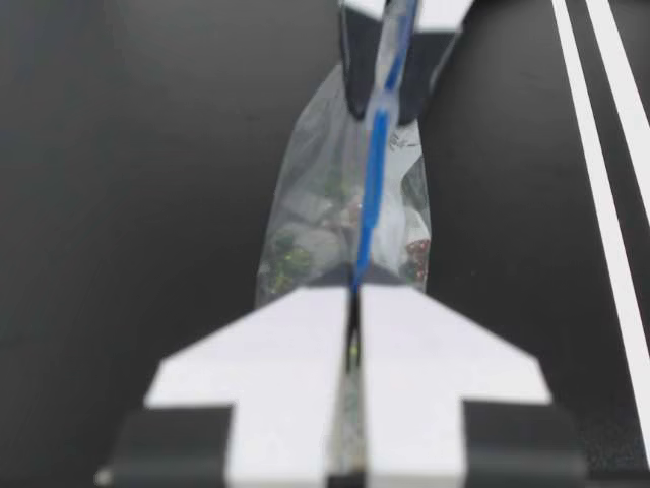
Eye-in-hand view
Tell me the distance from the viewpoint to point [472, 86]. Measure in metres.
0.419 metres

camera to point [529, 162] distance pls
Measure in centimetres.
37.4 centimetres

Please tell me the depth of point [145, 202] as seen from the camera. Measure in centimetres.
33.8 centimetres

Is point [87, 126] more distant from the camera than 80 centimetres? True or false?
False

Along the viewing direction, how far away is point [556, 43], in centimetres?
45.8 centimetres

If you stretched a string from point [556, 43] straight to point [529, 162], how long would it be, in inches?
5.3 inches

